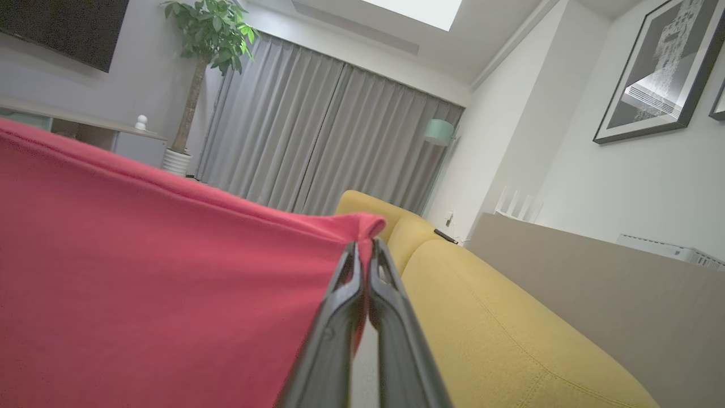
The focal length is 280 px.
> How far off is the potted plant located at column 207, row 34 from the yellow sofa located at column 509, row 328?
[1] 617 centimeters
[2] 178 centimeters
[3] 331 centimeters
[3]
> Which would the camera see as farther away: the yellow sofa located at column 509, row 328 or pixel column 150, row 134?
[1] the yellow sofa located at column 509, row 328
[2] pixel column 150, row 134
[2]
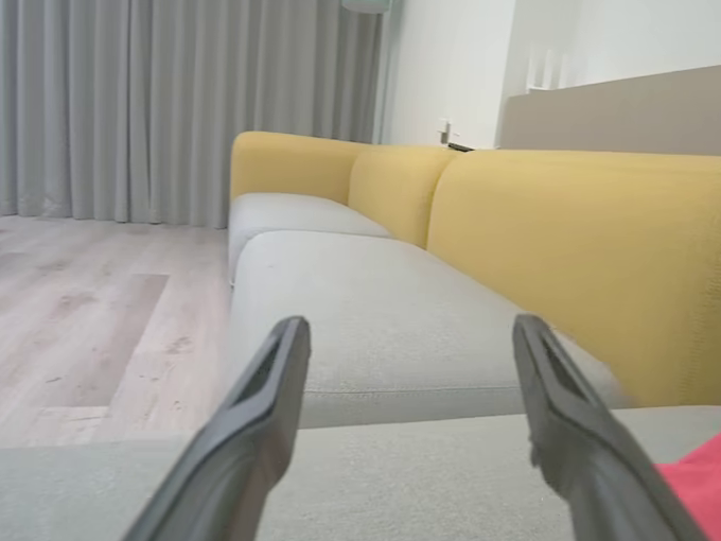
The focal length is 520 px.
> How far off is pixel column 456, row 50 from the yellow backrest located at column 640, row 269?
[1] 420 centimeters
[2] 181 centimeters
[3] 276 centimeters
[2]
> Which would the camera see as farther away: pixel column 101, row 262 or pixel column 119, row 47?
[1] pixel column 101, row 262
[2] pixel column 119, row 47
[2]
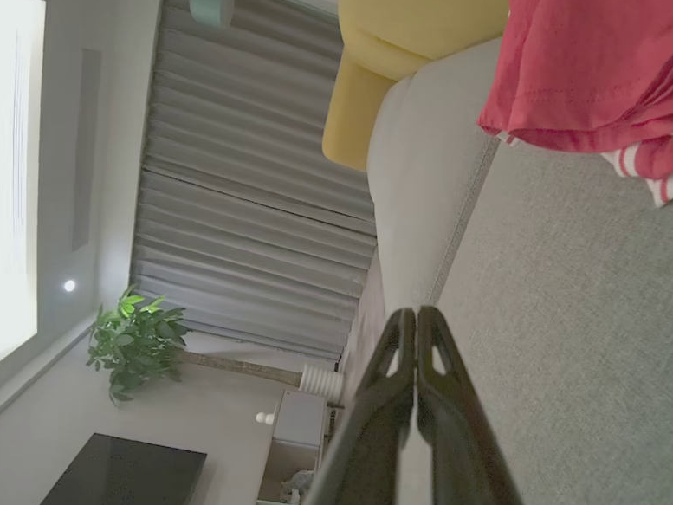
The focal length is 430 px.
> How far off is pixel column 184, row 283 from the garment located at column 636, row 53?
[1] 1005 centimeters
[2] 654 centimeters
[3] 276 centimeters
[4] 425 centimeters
[4]
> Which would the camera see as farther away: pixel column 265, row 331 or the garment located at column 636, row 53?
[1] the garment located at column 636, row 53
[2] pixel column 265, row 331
[2]
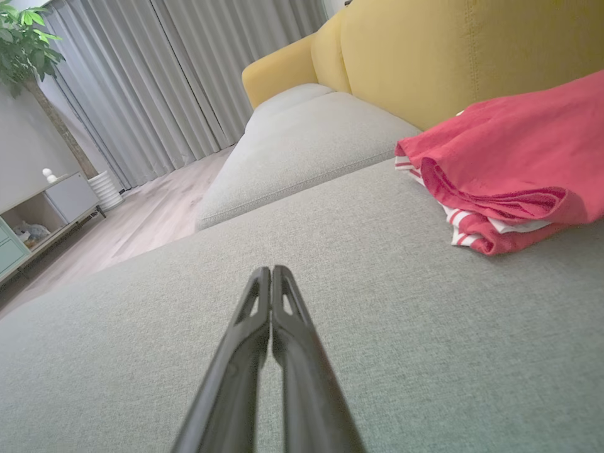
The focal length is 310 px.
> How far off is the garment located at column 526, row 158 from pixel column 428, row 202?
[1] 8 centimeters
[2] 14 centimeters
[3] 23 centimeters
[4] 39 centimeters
[1]
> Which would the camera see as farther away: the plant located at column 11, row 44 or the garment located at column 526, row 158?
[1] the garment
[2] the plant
[2]
